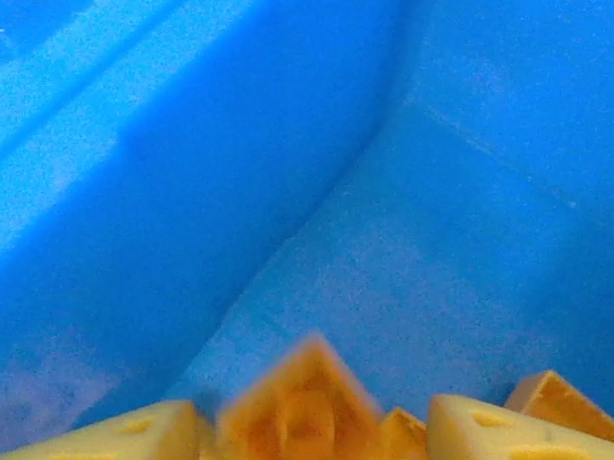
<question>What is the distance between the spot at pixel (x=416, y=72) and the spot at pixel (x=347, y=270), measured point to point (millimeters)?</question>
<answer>approx. 74 mm</answer>
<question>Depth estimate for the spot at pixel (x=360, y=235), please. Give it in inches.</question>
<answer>approx. 7.2 in</answer>
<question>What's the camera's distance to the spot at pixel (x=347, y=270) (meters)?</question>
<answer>approx. 0.178 m</answer>
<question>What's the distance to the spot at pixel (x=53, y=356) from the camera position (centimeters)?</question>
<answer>approx. 8.9 cm</answer>
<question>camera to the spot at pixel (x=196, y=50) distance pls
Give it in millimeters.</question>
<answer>approx. 78 mm</answer>
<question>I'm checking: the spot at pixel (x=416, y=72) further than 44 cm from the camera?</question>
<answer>no</answer>
